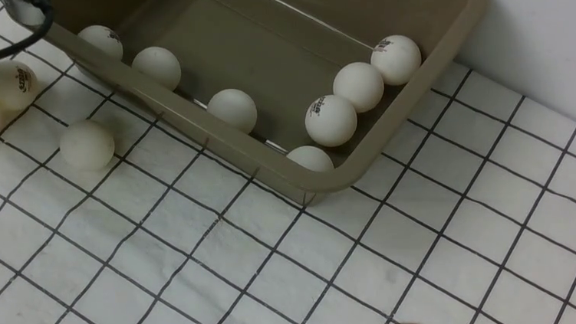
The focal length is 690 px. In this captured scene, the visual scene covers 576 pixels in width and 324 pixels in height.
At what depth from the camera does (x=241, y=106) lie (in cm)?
53.6

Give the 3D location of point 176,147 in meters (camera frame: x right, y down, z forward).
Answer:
(-0.091, -0.012, 0.562)

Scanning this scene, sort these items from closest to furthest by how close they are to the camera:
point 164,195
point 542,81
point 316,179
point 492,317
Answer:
1. point 316,179
2. point 492,317
3. point 164,195
4. point 542,81

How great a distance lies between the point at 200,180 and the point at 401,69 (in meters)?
0.183

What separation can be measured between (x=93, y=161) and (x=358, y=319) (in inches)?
9.03

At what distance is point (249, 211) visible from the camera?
0.532 m

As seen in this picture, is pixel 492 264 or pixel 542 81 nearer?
pixel 492 264

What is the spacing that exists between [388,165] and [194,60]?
0.191 meters

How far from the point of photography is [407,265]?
51.1 centimetres

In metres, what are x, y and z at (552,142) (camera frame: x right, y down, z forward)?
(0.212, -0.015, 0.574)

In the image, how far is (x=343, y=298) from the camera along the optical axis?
0.495 m

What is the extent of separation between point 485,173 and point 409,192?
0.209ft

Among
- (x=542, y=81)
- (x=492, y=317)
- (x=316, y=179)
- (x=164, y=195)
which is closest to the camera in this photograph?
(x=316, y=179)

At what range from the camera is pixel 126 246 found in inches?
20.14

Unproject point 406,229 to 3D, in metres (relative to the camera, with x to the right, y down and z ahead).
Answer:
(0.089, 0.051, 0.527)

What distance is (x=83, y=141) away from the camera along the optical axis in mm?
519

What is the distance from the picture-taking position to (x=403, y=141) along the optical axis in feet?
1.876

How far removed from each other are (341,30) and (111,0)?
0.202 meters

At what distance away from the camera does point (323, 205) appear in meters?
0.537

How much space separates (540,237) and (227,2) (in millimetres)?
338

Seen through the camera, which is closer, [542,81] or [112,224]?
[112,224]

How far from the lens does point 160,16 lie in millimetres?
634

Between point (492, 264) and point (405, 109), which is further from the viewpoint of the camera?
point (492, 264)
